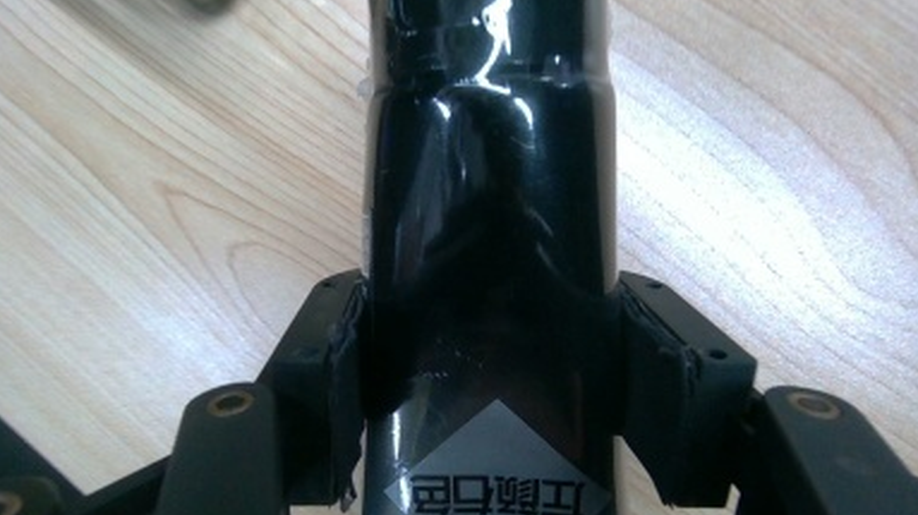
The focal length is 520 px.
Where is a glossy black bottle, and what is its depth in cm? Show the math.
Location: (490, 161)
Edge pixels: (370, 280), (605, 280)
Size in the image = 605 - 370 = 235 px
True size: about 3.7 cm
Distance = focal length * true size / size in the image = 520 * 3.7 / 235 = 8.2 cm
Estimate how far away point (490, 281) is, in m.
0.078
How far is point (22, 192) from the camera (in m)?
0.170
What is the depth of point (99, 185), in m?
0.166
